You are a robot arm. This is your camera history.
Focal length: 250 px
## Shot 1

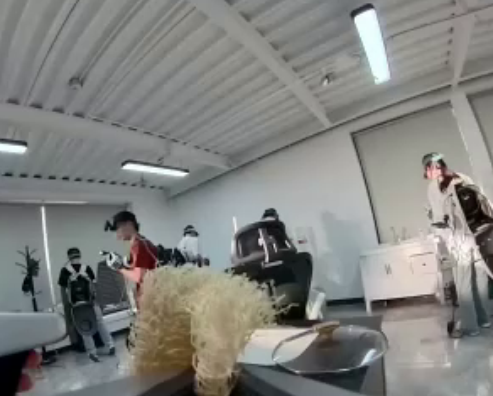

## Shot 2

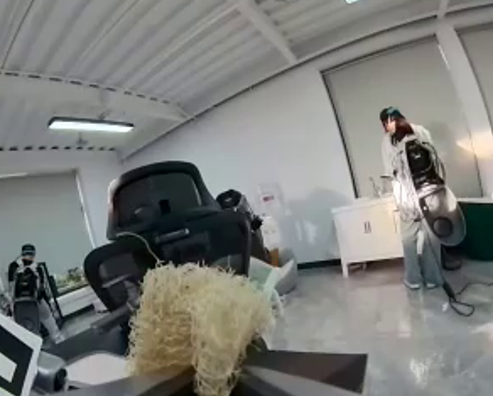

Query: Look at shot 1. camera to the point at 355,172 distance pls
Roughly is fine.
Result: 12 feet
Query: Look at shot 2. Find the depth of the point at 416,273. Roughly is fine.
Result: 7 feet
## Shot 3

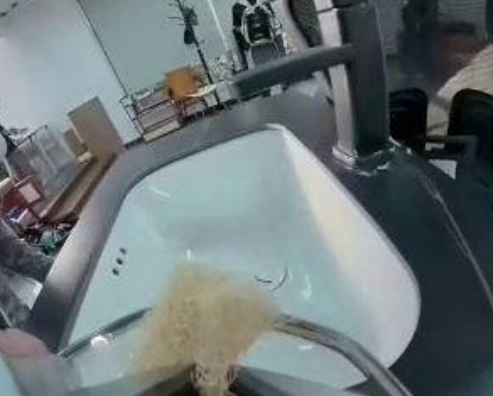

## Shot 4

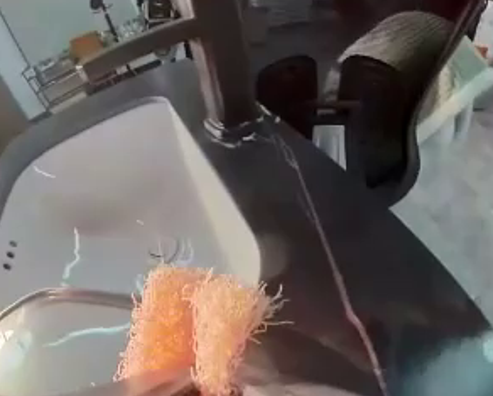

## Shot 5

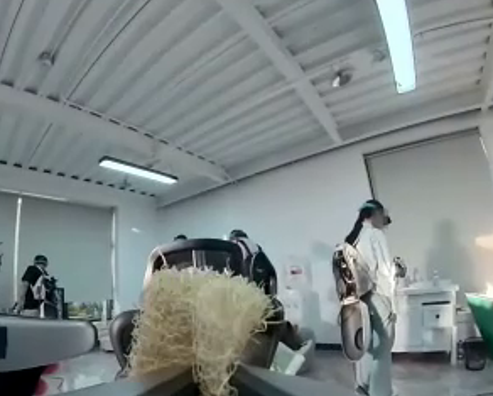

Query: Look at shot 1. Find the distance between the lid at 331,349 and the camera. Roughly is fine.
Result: 2 feet
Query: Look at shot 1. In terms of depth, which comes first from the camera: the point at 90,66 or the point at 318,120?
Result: the point at 90,66
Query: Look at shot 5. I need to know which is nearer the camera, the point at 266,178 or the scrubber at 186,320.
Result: the scrubber at 186,320
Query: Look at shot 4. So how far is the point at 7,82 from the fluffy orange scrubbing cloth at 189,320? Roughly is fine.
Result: 14 feet
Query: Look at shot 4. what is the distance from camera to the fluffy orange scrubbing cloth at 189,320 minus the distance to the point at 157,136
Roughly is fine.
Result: -1 foot
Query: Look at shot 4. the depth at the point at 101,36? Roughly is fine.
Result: 9 feet
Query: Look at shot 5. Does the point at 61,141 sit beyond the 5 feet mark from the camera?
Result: yes
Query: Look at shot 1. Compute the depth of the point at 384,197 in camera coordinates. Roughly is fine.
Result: 12 feet
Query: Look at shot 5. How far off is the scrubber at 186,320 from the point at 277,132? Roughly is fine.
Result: 11 feet
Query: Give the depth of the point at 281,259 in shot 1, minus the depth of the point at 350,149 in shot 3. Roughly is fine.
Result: 3 feet
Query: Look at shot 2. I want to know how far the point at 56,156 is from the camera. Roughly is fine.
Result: 12 feet
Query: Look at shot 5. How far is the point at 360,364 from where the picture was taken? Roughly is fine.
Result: 6 feet
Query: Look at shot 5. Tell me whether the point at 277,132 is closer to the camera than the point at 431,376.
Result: no
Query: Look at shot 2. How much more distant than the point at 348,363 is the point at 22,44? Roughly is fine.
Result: 4 feet
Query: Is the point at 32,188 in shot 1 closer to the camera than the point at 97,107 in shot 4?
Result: no
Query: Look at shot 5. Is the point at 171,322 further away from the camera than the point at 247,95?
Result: no
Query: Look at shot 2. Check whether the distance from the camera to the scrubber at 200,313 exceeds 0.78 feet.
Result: no
